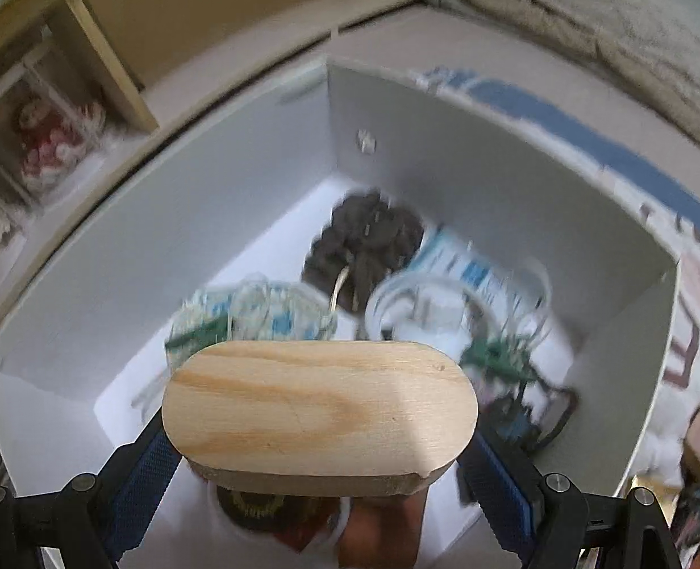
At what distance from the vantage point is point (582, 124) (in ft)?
1.062

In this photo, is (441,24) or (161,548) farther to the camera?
(441,24)

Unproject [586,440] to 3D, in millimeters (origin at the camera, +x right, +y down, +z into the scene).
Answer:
(114, 69, 126)

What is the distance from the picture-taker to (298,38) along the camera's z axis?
0.475 meters

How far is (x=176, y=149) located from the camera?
173 millimetres

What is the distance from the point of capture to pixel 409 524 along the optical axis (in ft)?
0.523

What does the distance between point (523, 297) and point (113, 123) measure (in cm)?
56.6

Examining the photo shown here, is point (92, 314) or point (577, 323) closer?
point (92, 314)

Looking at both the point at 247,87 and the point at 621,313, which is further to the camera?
the point at 247,87

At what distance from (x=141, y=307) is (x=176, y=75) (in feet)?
1.701

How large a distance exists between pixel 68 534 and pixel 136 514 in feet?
0.076

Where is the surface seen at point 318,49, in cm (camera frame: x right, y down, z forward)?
(-4.3, -38.8, 48.4)

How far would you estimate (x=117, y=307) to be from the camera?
0.639ft

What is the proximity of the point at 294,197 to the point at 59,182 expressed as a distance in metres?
0.370

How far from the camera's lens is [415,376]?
9.2 centimetres

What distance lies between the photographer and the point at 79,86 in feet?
1.056

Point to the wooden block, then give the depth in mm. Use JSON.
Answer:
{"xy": [318, 411], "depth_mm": 84}

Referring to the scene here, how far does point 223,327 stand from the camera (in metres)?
0.215

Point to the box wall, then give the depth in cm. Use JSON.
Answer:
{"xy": [619, 377], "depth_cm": 13.2}
